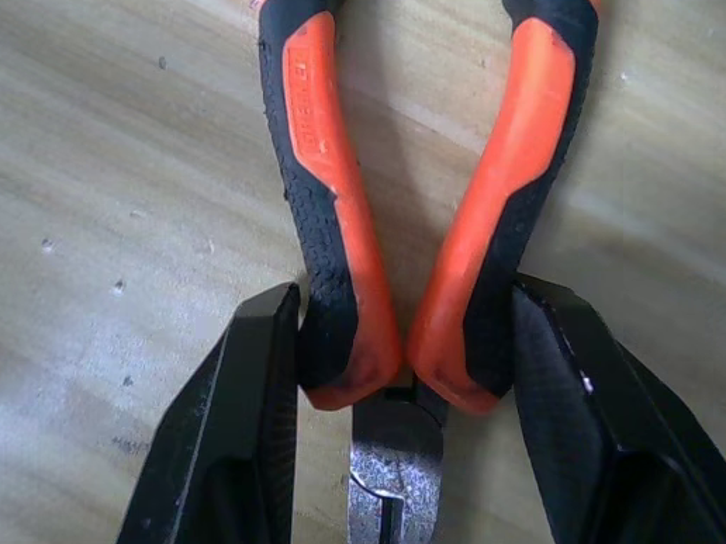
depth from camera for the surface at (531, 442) Depth: 8.7 centimetres.
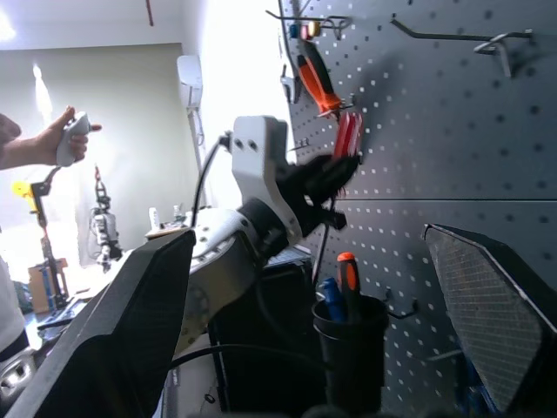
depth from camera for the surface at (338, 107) Depth: 41.7 centimetres.
